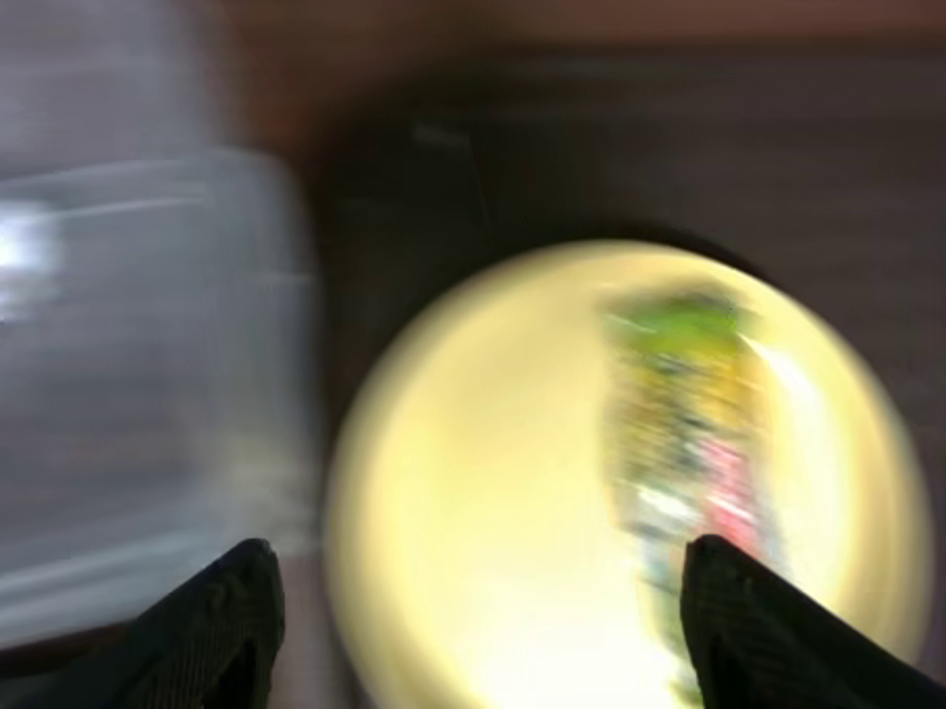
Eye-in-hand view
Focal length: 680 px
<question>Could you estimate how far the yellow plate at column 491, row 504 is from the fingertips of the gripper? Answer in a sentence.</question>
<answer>The yellow plate at column 491, row 504 sits 13.7cm from the gripper's fingertips.</answer>
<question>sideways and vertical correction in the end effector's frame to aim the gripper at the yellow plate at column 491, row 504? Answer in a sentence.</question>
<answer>The sideways and vertical offset from the gripper's axis to the yellow plate at column 491, row 504 is 0.7cm to the right and 8.1cm down.</answer>
